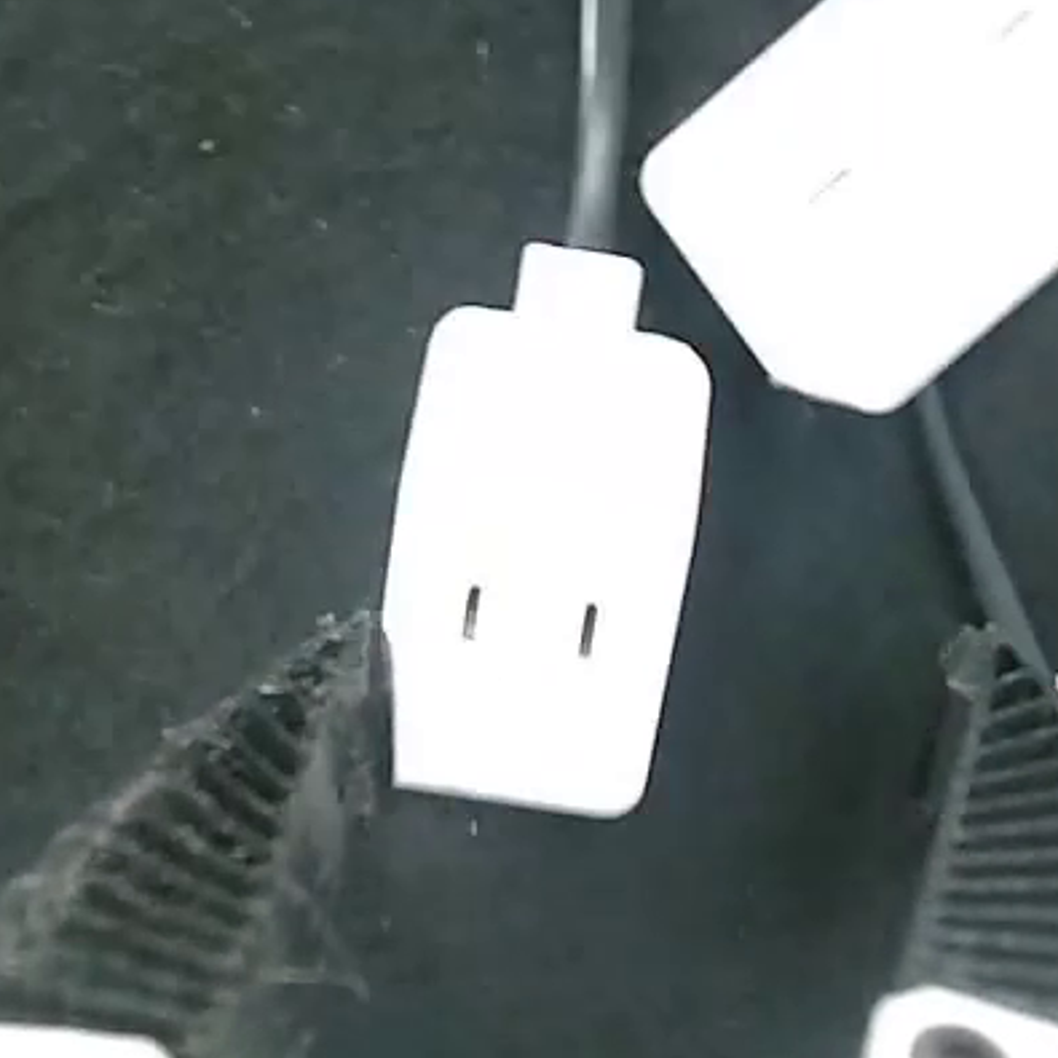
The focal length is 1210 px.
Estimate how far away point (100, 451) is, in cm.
13.6
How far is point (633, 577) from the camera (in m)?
0.12
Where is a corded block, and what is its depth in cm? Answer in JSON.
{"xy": [954, 127], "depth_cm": 10.8}
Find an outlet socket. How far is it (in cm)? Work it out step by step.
Pixel: (539, 574)
Endpoints: (502, 801), (587, 253)
Apparent size = √((587 − 502)² + (801 − 253)²) = 555 px
True size ≈ 5.7 cm
Depth = focal length × true size ÷ apparent size = 1210 × 5.7 ÷ 555 = 12.4 cm
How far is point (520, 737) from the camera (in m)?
0.12
